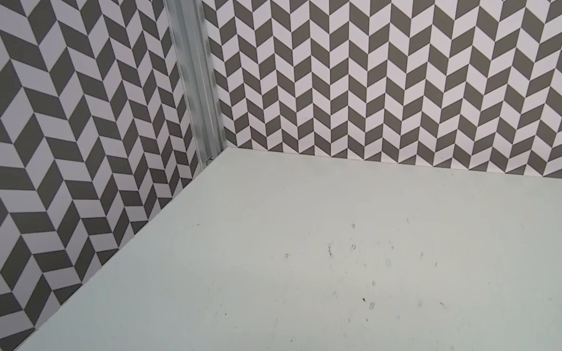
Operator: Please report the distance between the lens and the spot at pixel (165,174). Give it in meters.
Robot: 0.494
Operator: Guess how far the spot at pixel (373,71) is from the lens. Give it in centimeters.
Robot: 43.6
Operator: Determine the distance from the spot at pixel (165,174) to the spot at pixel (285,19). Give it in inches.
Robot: 9.9
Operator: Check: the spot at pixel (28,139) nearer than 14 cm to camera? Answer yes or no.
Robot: no
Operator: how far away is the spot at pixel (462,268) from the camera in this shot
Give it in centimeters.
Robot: 28.6
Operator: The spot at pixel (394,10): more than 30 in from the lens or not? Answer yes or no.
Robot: no
